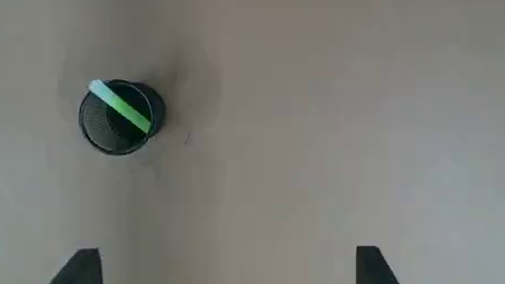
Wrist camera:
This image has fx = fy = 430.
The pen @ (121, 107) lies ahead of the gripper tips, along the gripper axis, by 37.4 centimetres.
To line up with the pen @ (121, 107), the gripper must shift left.
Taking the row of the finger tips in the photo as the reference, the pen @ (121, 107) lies above it.
